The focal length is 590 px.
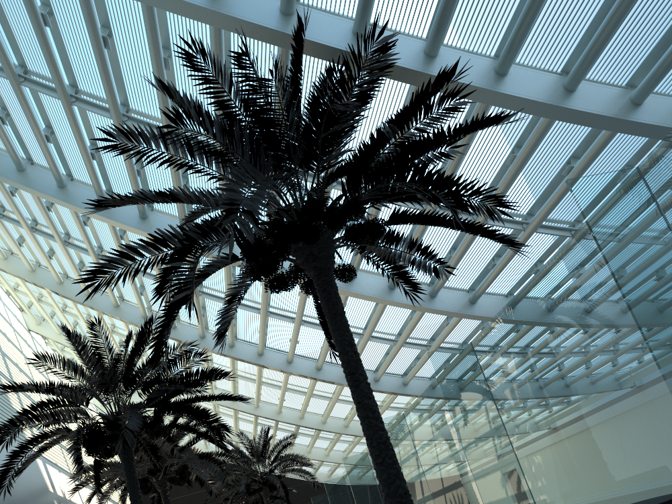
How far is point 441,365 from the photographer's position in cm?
595

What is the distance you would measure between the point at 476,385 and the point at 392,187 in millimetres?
2322

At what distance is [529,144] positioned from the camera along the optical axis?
30.1 feet

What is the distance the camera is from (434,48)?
8.06 meters

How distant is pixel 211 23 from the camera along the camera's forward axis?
816cm

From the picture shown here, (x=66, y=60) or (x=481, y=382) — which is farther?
(x=66, y=60)

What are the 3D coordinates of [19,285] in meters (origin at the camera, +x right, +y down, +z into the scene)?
(-11.70, 1.26, 21.81)

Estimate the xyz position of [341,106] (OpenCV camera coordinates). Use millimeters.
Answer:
(43, -1187, 5182)

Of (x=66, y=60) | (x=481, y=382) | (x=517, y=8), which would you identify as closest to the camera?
(x=481, y=382)

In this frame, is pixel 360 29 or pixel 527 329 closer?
pixel 527 329

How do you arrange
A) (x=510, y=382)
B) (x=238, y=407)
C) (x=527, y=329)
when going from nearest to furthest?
(x=527, y=329) < (x=510, y=382) < (x=238, y=407)

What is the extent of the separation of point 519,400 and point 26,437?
1372 cm

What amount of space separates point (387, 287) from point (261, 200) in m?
8.30

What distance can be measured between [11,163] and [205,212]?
7.53 metres

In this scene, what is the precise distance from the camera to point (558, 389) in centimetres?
476

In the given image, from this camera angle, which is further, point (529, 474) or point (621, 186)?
point (529, 474)

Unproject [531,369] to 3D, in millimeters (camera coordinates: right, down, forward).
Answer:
(1744, 1033, 5108)

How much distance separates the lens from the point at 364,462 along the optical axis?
10.8 metres

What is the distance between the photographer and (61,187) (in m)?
13.4

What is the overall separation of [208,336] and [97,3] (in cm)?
1107

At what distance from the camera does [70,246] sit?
16.2 metres

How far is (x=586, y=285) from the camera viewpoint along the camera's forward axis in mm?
4291

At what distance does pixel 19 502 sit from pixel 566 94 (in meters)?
12.2
